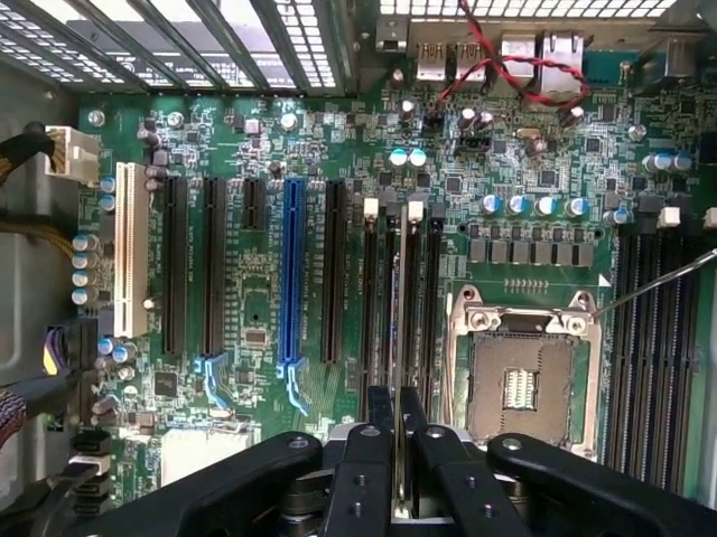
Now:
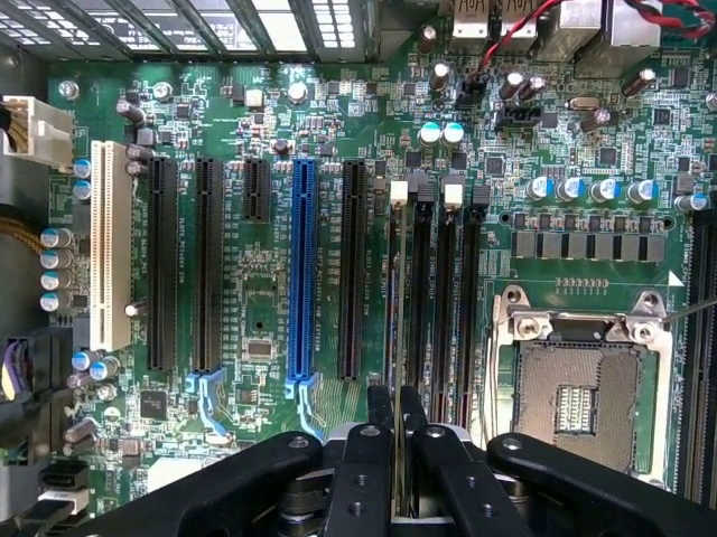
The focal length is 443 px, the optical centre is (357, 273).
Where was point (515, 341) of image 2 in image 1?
[470, 332]
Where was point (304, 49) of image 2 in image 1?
[293, 86]
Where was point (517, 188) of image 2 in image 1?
[472, 203]
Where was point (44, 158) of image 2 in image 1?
[76, 176]
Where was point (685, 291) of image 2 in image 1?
[612, 291]
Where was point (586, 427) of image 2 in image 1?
[529, 405]
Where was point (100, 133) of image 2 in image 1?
[122, 155]
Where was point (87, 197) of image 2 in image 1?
[112, 209]
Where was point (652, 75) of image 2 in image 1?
[581, 112]
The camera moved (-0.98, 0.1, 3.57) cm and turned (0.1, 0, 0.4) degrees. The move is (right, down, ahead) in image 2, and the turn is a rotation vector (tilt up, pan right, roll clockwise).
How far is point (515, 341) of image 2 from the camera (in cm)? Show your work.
In image 1: (470, 332)
Lens distortion: small
Corrected for the turn = (470, 332) rotated by (-0.1, 0, -0.4) degrees = (470, 332)
Shift in x = 470 - 515 = -45 px
Pixels from centre = 470 - 357 = 113 px
Depth = (focal length * move right - pixels from centre * move ahead) / shift = (443 * (-0.98) - 113 * 3.57) / (-45) = (-434.14 - 403.41) / (-45) = -837.55 / (-45) = 18.6 cm
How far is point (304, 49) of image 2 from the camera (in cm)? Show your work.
In image 1: (293, 86)
Lens distortion: small
Corrected for the turn = (293, 86) rotated by (-0.1, 0, -0.4) degrees = (292, 87)
Shift in y = 87 - 49 = 38 px
Pixels from centre = 87 - 273 = -186 px
Depth = (focal length * move down - pixels from centre * move ahead) / shift = (443 * 0.1 - (-186) * 3.57) / 38 = (44.3 - (-664.02)) / 38 = 708.32 / 38 = 18.6 cm
